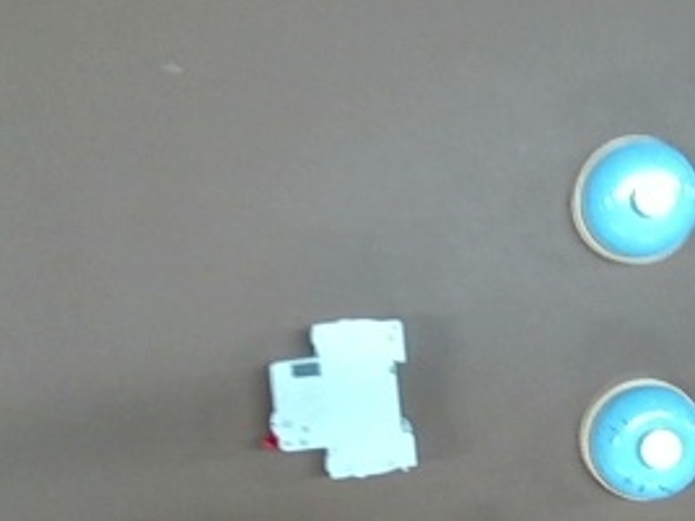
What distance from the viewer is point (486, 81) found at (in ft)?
1.73

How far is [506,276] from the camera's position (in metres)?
0.53

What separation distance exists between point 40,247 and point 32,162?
0.04m

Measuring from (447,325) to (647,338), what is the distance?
0.11 meters

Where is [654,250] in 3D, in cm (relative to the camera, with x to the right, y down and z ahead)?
(15.4, -0.5, 49.7)

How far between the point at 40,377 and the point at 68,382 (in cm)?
1.5

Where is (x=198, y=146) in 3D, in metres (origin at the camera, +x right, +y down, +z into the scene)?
(-0.076, -0.057, 0.531)

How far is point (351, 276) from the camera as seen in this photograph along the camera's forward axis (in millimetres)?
527

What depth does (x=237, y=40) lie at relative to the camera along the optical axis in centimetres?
53.1

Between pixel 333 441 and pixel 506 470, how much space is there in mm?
99

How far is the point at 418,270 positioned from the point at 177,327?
12.9 centimetres

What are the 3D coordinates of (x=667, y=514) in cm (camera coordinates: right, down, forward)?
(17.2, 13.6, 51.8)

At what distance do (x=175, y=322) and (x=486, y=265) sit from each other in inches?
6.48

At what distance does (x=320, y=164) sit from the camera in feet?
1.74

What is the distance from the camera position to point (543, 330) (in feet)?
1.72

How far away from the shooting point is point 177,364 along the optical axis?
1.732 feet

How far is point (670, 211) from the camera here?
48.4cm

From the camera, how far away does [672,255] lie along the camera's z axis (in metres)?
0.52
